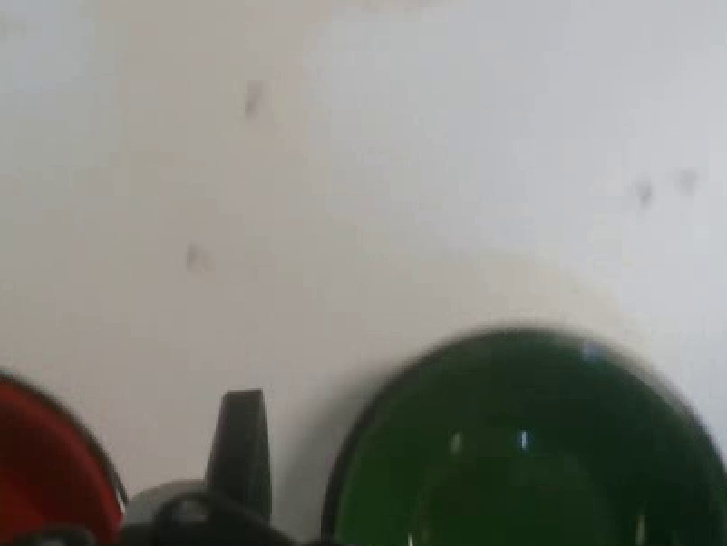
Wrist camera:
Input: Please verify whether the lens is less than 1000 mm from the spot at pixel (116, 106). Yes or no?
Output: Yes
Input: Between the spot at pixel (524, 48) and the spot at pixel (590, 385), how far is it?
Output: 153 mm or so.
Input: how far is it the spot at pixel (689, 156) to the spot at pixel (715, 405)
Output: About 109 mm apart.
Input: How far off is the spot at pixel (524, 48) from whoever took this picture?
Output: It's roughly 493 mm from the lens.
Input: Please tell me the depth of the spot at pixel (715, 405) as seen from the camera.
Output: Looks like 486 mm.
